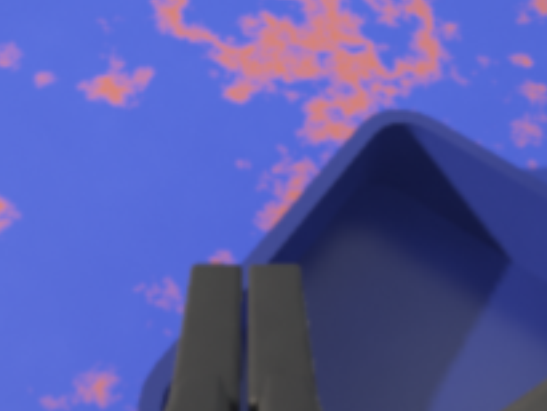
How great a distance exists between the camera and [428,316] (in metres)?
0.18

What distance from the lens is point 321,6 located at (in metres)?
0.24

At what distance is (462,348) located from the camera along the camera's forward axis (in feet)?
0.58

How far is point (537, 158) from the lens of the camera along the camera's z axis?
215 millimetres

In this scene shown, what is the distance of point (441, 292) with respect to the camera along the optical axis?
0.602 ft

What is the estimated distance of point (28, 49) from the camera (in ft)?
0.70

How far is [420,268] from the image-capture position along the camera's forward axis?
18.6cm
